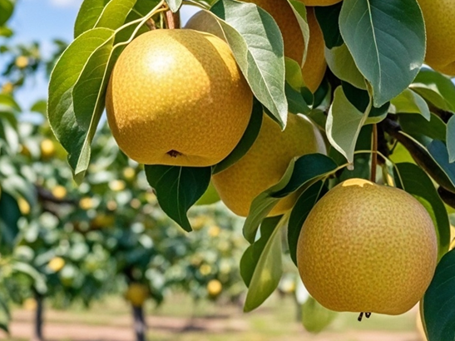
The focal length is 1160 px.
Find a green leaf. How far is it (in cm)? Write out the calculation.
Location: (66, 96)
Edge pixels: (70, 165), (83, 33)
Size in the image = √((83 − 70)² + (165 − 33)²) = 133 px
Physical size ≈ 8.0 cm
Depth = focal length × physical size / size in the image = 1160 × 8.0 / 133 = 69.8 cm
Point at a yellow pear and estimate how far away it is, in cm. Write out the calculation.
Location: (178, 99)
Edge pixels: (108, 87), (249, 111)
Size in the image = √((249 − 108)² + (111 − 87)²) = 143 px
Physical size ≈ 8.3 cm
Depth = focal length × physical size / size in the image = 1160 × 8.3 / 143 = 67.3 cm
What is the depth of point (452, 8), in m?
0.749
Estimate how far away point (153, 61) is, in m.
0.666
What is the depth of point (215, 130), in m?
0.668
